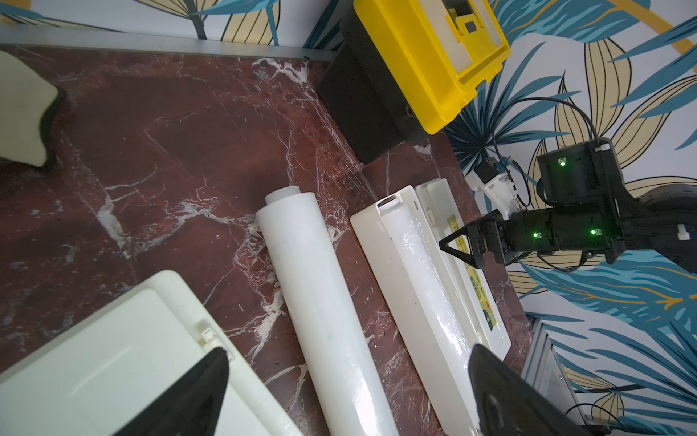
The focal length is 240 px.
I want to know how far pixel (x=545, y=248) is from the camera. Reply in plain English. 0.338 metres or so.
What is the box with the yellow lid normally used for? Storing and carrying tools
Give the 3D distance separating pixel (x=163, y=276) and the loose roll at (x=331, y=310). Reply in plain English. Around 0.145 metres.
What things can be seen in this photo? A white roll, a long white box, a white lidded container, a black and yellow box, and a black robot arm with green lights are in view.
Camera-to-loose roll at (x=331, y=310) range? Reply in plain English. Depth: 0.247 metres.
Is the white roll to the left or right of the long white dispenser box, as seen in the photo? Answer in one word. Left
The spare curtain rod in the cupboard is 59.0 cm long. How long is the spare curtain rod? 59.0 cm
